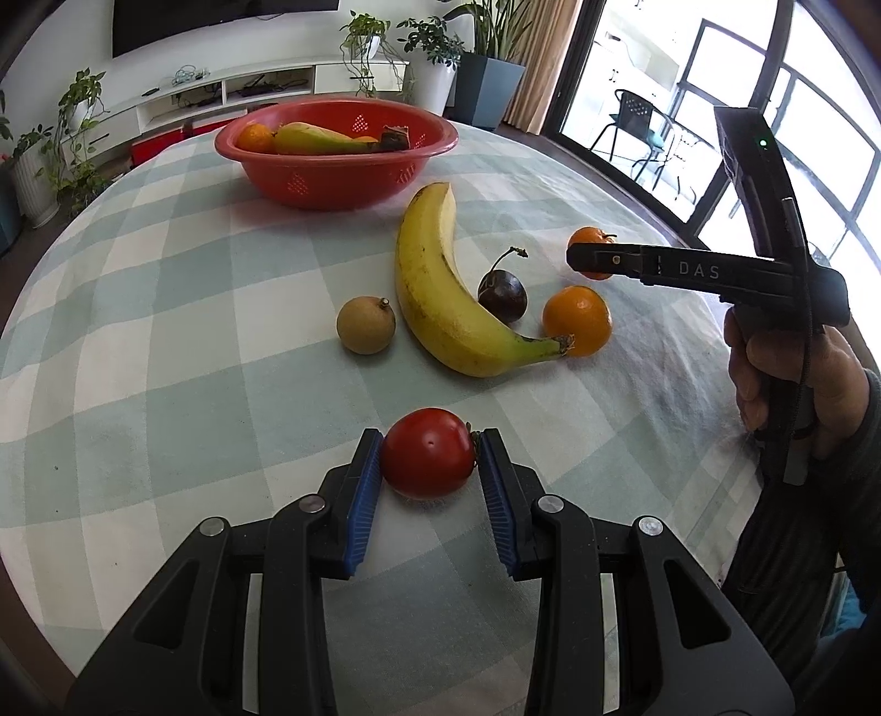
1. How wide is the small tan round fruit at (365, 325), for grasping purposes, in inches?
1.1 inches.
2. What distance separates the red bowl at (336, 182) from the camera, in inches?
7.8 inches.
3. Which is farther away in this picture, the red tomato at (428, 452) or the dark plum at (502, 297)?
The dark plum.
4. Checking: how far is the tablecloth at (164, 342) from my camera right now, in inches?
5.7 inches.
5. Let me know the depth of the long yellow banana at (440, 291). Measure in inches.
6.2 inches.
